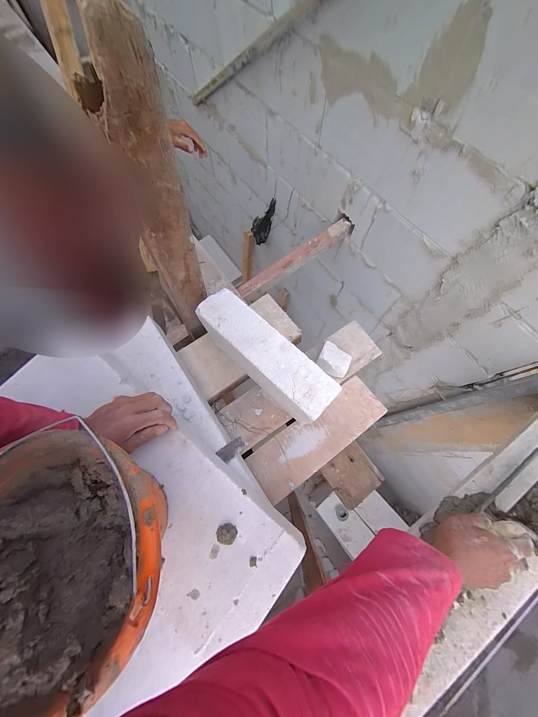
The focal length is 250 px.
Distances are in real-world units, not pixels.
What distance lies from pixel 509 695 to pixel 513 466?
43.80 inches

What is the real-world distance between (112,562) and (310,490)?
2.198 meters

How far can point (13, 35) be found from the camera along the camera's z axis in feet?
3.771

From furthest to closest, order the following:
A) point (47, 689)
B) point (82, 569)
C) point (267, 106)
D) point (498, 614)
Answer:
point (267, 106) > point (498, 614) > point (82, 569) > point (47, 689)

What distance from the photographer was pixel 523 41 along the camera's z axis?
0.391 meters

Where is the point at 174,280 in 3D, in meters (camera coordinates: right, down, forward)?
(-0.183, -0.151, 0.483)

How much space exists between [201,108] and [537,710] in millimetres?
2778

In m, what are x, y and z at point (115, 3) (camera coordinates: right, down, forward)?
(-0.113, -0.262, 0.183)

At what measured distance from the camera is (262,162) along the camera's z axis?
1.133 metres

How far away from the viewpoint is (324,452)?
0.569 metres

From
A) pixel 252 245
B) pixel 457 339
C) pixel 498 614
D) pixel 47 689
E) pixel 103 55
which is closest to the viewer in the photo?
pixel 103 55

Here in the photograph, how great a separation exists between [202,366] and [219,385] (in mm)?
67

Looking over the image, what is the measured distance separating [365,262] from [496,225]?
413 millimetres

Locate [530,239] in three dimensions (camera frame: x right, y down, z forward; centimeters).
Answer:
(53.6, -24.4, 50.9)

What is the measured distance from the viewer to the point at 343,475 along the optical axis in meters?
0.609

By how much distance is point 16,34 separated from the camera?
1.150 m

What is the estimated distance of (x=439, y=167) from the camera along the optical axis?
0.577 metres

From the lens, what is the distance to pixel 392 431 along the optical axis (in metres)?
1.426

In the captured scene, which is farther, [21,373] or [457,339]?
[457,339]

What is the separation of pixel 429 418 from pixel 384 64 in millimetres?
1157

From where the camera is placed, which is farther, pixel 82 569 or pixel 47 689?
pixel 82 569

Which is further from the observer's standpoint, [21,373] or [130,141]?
[21,373]

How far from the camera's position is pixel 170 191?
0.328 metres
